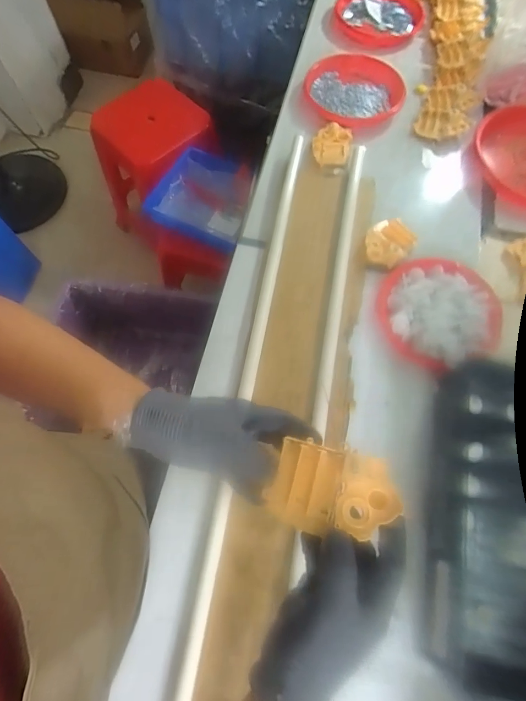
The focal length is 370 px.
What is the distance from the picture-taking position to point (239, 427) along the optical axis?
316mm

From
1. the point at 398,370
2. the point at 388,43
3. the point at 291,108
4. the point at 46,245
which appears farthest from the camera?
the point at 46,245

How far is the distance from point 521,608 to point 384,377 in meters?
0.314

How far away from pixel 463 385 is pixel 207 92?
4.411ft

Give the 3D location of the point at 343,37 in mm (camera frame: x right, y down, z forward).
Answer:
(190, -736, 872)

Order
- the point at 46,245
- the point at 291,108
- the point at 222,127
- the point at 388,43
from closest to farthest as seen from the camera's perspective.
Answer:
1. the point at 291,108
2. the point at 388,43
3. the point at 222,127
4. the point at 46,245

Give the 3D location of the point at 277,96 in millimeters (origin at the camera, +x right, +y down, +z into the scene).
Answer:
(48, -872, 1270)

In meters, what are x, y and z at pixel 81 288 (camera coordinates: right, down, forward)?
(-0.469, -0.160, 0.959)

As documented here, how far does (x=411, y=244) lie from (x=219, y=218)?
571 millimetres

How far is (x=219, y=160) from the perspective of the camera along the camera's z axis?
3.393 ft

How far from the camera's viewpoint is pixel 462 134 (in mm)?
706

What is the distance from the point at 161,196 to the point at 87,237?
90.2cm

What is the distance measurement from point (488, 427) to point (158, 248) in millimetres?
915

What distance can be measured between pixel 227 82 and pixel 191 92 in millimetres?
147

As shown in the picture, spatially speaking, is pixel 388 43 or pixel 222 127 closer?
pixel 388 43

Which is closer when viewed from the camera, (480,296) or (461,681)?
(461,681)

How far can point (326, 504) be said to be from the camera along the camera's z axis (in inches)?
11.84

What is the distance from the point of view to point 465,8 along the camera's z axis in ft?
2.701

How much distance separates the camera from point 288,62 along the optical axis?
45.85 inches

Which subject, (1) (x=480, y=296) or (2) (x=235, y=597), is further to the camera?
(1) (x=480, y=296)

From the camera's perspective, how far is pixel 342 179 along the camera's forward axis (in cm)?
67.1

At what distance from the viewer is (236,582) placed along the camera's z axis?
46.0cm

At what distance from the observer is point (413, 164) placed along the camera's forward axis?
2.415ft
